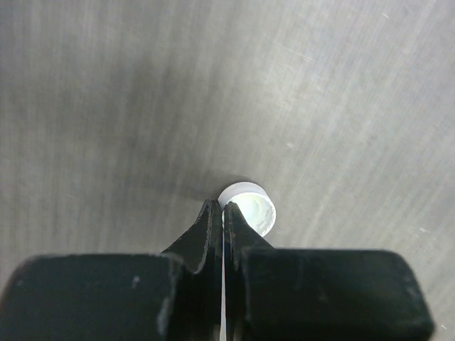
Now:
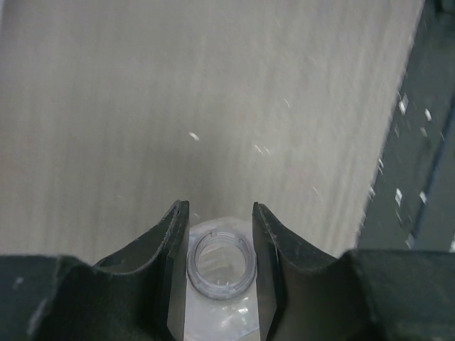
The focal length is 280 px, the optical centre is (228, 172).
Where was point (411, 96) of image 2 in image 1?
out of view
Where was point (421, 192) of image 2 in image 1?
out of view
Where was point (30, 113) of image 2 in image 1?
[47, 225]
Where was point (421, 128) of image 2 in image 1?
out of view
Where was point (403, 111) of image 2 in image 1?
out of view
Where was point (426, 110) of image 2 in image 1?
out of view
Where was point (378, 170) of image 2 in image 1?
out of view
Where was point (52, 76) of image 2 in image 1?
[83, 174]
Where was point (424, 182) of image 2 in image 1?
out of view
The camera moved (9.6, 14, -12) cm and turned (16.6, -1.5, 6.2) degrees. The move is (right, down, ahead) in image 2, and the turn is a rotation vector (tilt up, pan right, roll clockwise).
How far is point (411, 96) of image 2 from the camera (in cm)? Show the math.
Match in image 1: out of view, so can't triangulate
Depth: about 27.8 cm
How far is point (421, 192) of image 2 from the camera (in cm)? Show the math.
Match in image 1: out of view, so can't triangulate
Depth: about 29.3 cm
